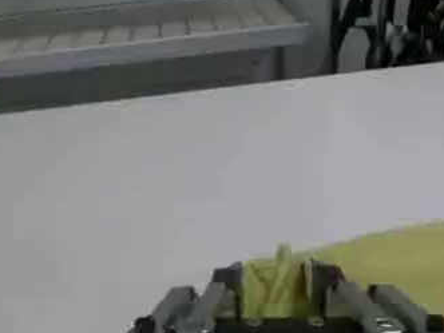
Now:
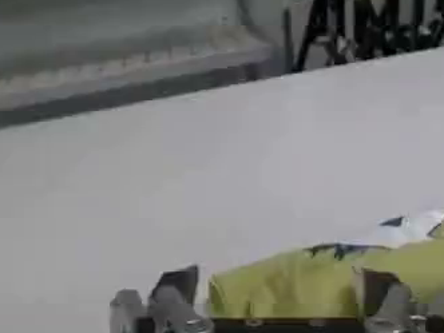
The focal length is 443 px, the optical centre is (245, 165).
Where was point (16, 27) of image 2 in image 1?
out of view
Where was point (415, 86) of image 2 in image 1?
out of view
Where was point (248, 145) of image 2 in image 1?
[299, 174]
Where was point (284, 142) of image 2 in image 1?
[354, 175]
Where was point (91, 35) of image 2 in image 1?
out of view
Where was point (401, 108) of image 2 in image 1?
out of view
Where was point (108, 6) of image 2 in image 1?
out of view
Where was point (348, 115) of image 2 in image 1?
out of view
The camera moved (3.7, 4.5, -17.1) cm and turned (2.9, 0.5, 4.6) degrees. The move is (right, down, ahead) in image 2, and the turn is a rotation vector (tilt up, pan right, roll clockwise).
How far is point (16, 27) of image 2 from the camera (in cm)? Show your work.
Same point in image 1: out of view, so can't triangulate
Estimated depth ≈ 124.6 cm
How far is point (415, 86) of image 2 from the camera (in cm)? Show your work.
Same point in image 1: out of view, so can't triangulate
Estimated depth ≈ 59.7 cm
